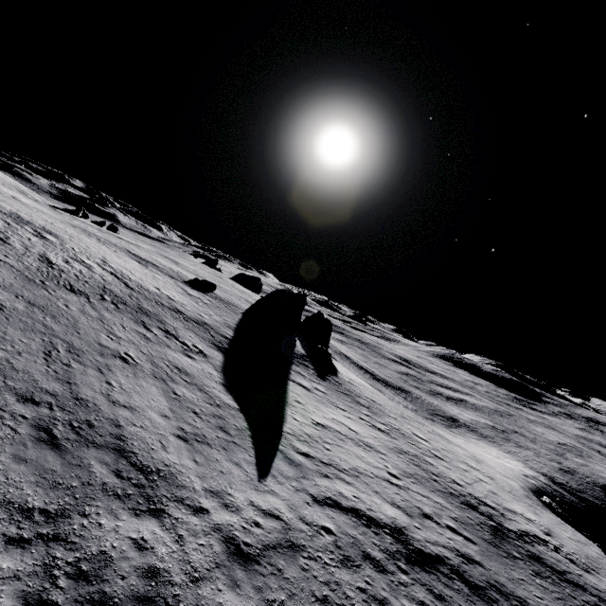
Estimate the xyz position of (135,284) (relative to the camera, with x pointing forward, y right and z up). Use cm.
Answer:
(2456, -1355, 150)

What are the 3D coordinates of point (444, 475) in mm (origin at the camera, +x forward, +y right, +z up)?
(19875, 9285, -11335)

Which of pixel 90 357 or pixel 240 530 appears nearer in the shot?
pixel 240 530

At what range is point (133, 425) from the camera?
10273 millimetres

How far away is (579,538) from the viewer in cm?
2136

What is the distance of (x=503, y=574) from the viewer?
12648 mm

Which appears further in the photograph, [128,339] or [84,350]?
[128,339]

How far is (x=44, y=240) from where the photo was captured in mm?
21609

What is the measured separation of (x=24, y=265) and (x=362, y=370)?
232 ft

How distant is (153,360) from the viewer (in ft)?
49.9

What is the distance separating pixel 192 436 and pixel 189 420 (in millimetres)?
885

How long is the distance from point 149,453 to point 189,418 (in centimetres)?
285

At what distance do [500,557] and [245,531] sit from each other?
12.8 metres

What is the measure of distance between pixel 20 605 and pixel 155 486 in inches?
142

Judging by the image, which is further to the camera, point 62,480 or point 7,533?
point 62,480

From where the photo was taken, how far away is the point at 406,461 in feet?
62.7

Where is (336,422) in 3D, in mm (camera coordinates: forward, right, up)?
(19938, 2212, -7882)

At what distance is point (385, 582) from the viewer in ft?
30.5

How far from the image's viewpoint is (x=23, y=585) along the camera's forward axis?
17.6 feet

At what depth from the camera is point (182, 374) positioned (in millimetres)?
15508

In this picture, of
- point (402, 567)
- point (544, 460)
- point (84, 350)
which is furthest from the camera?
point (544, 460)

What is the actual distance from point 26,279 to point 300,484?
15982 millimetres

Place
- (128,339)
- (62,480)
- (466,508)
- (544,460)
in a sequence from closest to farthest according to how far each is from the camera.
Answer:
(62,480) < (128,339) < (466,508) < (544,460)
